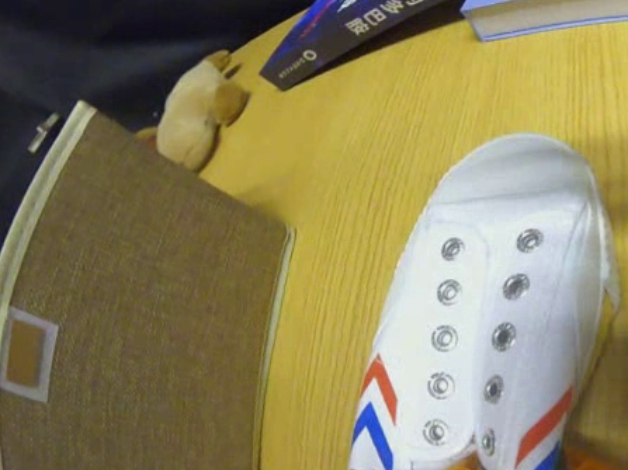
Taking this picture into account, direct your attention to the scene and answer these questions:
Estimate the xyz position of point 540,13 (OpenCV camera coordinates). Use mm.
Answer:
(129, -175, 249)

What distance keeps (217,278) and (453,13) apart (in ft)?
1.022

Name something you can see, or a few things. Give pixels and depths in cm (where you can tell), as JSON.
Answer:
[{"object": "small tan toy", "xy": [197, 112], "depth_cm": 53.8}, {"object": "brown fabric storage box", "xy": [138, 382]}, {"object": "white canvas shoe", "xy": [489, 312]}]

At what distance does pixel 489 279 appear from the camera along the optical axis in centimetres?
14.2

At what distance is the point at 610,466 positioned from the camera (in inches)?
4.60

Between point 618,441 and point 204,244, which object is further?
point 204,244

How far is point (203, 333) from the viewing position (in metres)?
0.251

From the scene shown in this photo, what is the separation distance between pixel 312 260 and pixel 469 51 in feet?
0.666

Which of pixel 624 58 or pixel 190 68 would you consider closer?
pixel 624 58

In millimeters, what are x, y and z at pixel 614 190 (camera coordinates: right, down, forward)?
(129, -26, 170)

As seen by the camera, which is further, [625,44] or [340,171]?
[340,171]

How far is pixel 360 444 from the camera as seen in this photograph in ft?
0.482

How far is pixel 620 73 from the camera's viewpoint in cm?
20.2

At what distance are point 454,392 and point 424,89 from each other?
0.253m

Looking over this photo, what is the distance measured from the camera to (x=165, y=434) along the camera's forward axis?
216 millimetres

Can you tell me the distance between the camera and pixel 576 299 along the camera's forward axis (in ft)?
0.382

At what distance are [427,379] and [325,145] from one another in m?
0.257

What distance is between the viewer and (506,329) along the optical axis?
127 mm
